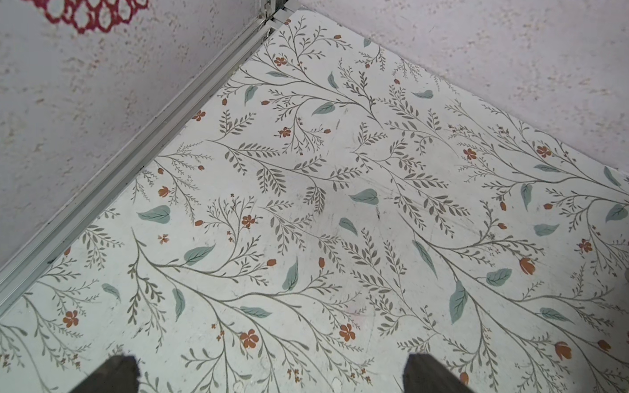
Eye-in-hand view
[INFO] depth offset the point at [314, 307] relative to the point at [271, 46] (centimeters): -12.3
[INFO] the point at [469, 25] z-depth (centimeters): 39.2
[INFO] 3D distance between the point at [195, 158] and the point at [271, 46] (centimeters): 18.7
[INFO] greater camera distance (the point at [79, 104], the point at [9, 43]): point at [79, 104]
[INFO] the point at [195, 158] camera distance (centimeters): 31.9
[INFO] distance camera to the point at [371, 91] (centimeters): 39.4
